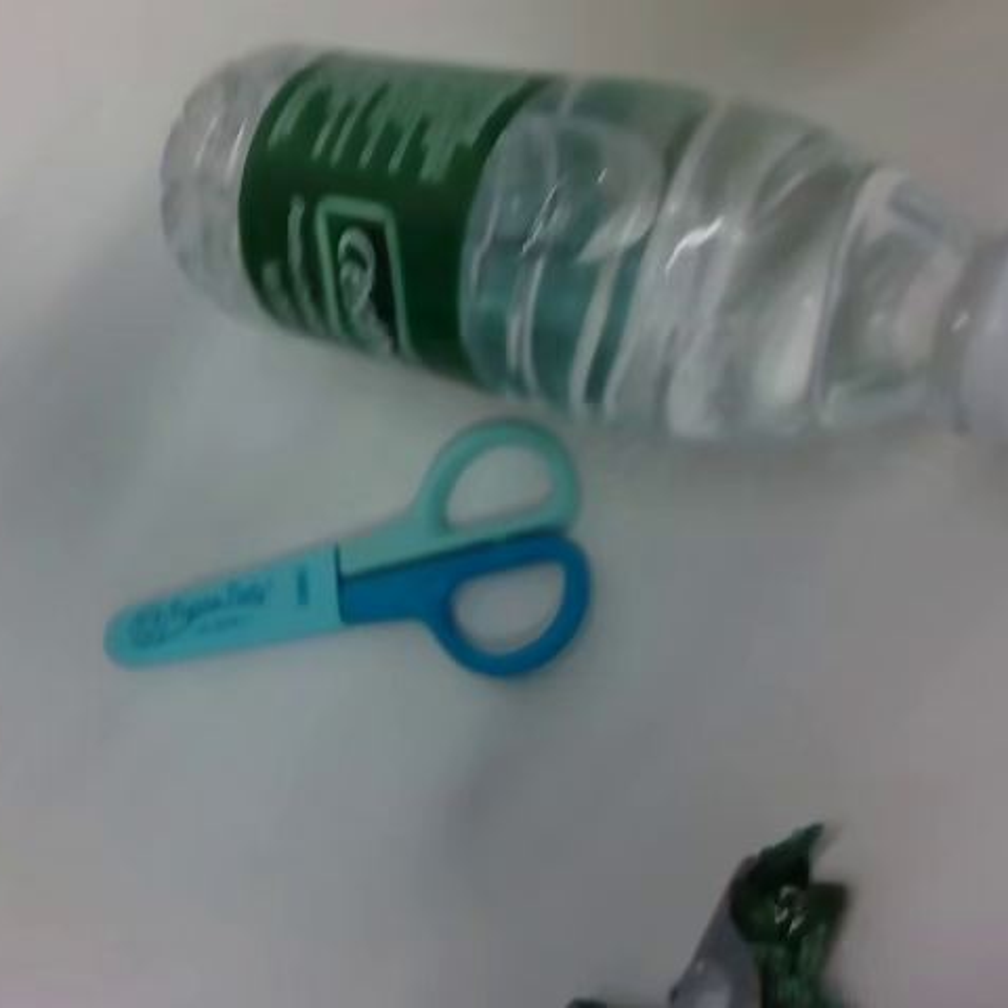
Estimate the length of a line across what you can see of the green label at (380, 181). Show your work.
Real span ≈ 5.2 cm
Opposite edges: (337, 338), (413, 63)
Span in pixels = sqrt((413 - 337)^2 + (338 - 63)^2) = 285 px
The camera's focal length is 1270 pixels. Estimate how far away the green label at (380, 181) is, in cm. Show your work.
Depth = focal length * real span / span in pixels = 1270 * 5.2 / 285 = 23.2 cm
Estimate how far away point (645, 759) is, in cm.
23.1
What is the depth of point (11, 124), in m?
0.383
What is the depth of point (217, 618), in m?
0.285
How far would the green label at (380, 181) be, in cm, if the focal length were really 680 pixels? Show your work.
Depth = focal length * real span / span in pixels = 680 * 5.2 / 285 = 12.4 cm
